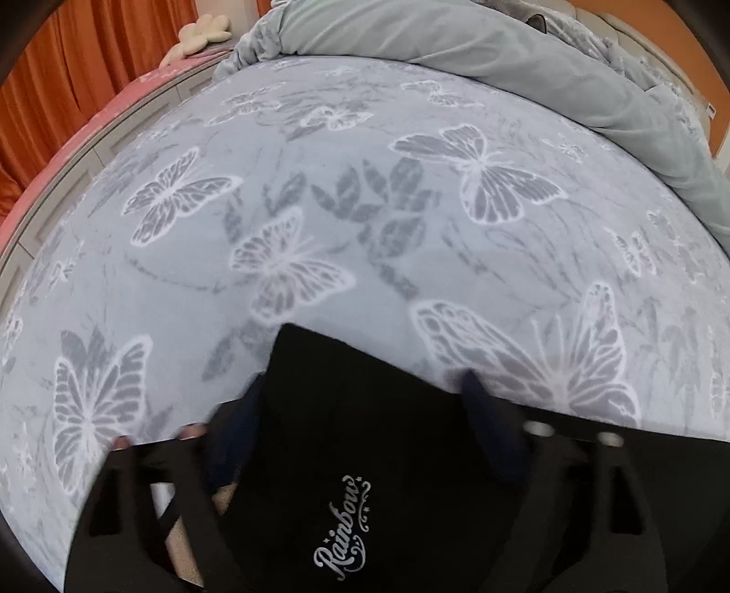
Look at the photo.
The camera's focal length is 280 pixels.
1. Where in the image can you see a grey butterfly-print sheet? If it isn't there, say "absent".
(320,205)
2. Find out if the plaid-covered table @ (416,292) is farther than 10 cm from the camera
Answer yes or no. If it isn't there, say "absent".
absent
